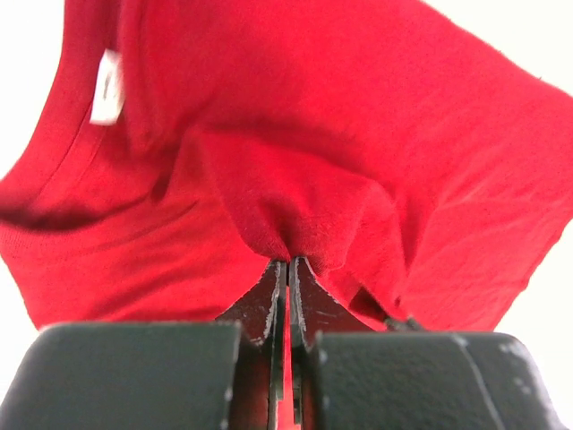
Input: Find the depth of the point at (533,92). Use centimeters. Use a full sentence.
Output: The point at (533,92) lies at roughly 31.3cm from the camera.
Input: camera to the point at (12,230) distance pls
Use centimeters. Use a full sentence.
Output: From the lens, the point at (12,230) is about 16.1cm away.
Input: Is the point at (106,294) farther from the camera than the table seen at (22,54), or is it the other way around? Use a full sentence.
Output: As for the point at (106,294) and the table seen at (22,54), the farther away is the point at (106,294).
